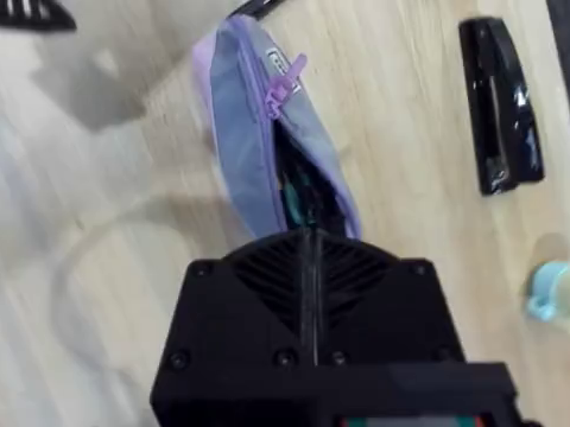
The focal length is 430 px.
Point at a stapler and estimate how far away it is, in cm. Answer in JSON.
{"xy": [506, 135], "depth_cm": 43.0}
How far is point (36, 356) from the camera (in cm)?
37.0
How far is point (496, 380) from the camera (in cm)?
9.9
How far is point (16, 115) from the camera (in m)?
0.35
